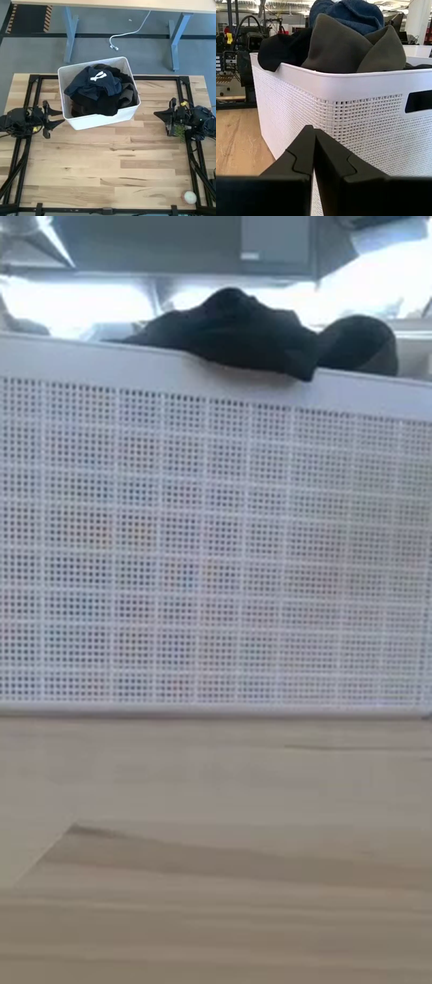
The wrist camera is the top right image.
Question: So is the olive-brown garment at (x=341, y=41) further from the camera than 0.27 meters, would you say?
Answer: no

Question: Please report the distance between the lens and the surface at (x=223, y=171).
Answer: approximately 36.0 centimeters

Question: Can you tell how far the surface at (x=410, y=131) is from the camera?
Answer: approximately 25.8 centimeters

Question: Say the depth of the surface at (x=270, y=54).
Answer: approximately 25.8 centimeters

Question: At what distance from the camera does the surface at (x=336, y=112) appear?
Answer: approximately 18.9 centimeters

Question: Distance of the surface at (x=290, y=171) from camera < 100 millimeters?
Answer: yes

